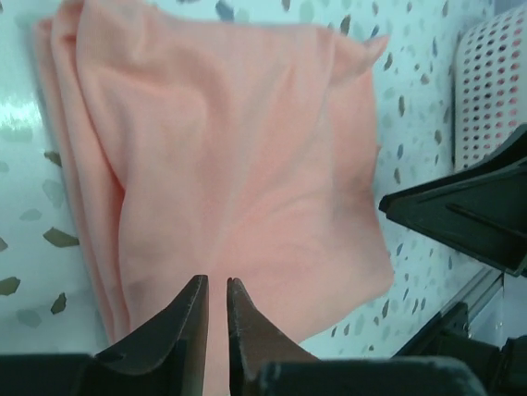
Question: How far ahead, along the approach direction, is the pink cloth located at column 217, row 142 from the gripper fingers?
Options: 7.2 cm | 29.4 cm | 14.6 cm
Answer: 7.2 cm

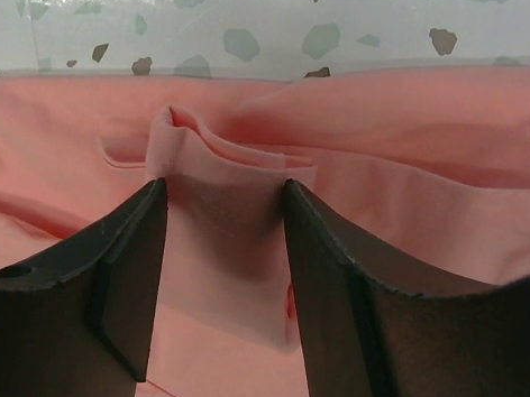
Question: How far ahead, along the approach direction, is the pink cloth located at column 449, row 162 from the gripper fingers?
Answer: 1.9 cm.

